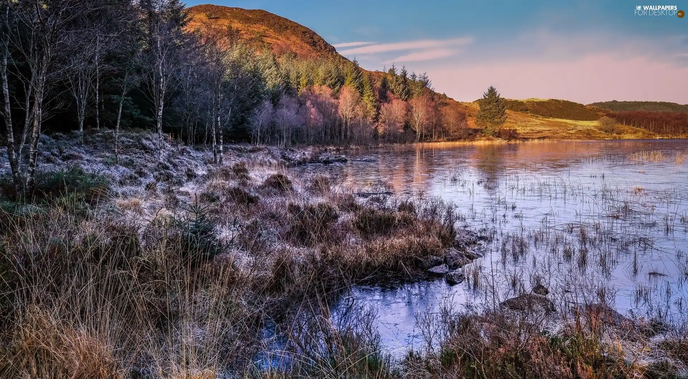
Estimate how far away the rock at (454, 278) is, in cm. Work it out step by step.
Opposite edges: (445, 280), (464, 274)
True size ≈ 35.3 cm
Apparent size = √((464 − 445)² + (280 − 274)²) = 20 px
Focal length ≈ 360 px
Depth = focal length × true size ÷ apparent size = 360 × 35.3 ÷ 20 = 635.4 cm
